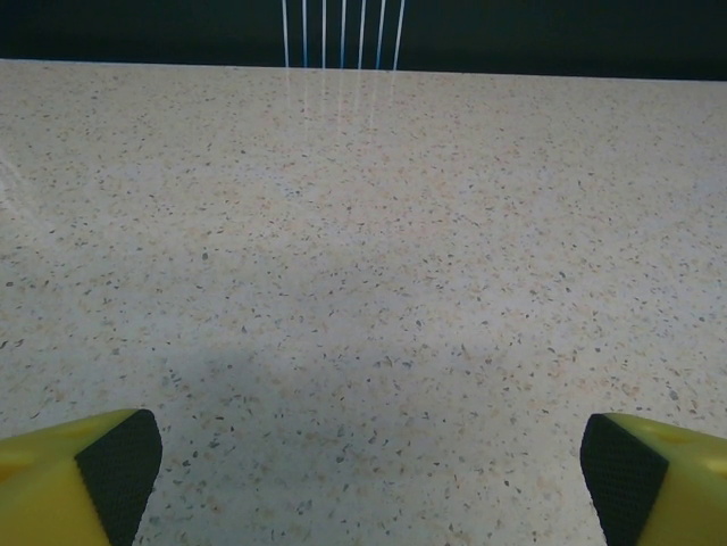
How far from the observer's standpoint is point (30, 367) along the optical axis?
7.96 inches

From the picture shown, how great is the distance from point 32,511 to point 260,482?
0.420 feet

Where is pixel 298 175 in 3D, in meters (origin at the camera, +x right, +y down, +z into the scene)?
(-0.046, -0.068, 0.311)

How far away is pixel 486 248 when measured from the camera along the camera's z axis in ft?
0.91

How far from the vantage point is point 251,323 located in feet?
0.75

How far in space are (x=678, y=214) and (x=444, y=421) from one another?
0.810ft

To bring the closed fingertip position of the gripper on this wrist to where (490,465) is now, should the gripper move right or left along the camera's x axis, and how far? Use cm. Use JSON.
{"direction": "right", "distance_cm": 5.3}

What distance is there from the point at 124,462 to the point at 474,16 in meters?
0.48

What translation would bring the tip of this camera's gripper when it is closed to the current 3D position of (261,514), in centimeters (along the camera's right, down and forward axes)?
(-4.1, 5.9, 7.7)

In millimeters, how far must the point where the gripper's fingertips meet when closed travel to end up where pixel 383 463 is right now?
103

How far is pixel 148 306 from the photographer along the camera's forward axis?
22.9cm

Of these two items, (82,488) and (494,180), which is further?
(494,180)

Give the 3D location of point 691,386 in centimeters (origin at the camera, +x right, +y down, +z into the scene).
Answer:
(16.6, 5.7, 22.1)

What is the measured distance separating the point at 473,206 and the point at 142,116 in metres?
0.27

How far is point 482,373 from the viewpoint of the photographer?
0.713 ft

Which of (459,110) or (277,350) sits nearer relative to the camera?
(277,350)

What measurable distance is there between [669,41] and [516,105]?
0.23 meters

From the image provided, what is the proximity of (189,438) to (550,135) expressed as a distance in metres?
0.35

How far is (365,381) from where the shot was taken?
0.689 feet

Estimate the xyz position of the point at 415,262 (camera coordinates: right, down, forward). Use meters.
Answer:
(0.031, -0.006, 0.264)

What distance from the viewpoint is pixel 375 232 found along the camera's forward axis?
0.914 ft

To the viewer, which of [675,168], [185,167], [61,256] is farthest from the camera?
[675,168]

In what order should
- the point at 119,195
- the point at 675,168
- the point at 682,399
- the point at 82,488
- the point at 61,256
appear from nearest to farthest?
the point at 82,488
the point at 682,399
the point at 61,256
the point at 119,195
the point at 675,168

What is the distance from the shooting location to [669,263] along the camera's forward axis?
0.28m

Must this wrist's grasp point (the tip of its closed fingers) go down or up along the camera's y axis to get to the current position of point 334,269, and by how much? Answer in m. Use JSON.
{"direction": "up", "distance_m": 0.036}

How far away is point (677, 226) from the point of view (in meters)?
0.30
